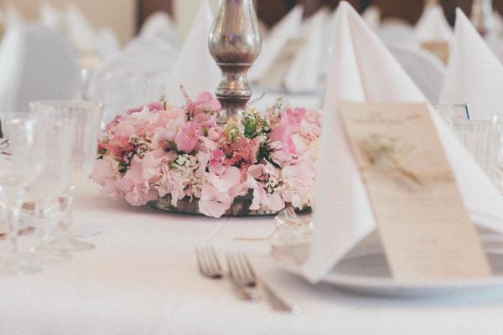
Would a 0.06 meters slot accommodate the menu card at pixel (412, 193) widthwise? Nope
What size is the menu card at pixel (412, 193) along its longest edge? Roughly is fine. 0.2 meters
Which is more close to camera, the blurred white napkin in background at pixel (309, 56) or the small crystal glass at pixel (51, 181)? The small crystal glass
